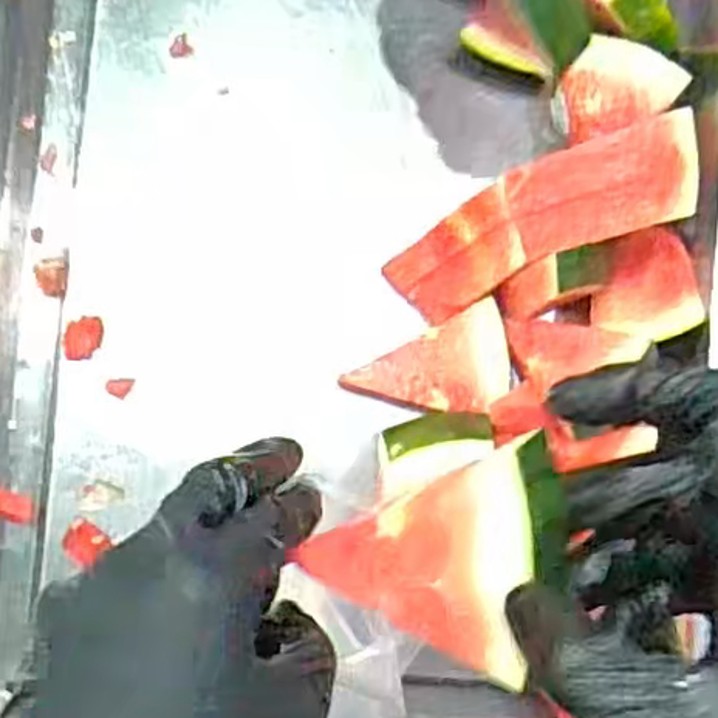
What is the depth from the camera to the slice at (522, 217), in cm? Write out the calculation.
Edge pixels: (386, 281), (696, 147)
Real span parallel to the image plane ~ 16.7 cm
Apparent span = sqrt((696 - 386)**2 + (281 - 147)**2) = 338 px
Focal length ~ 1000 px
Depth = focal length * real span / apparent span = 1000 * 16.7 / 338 = 49.4 cm
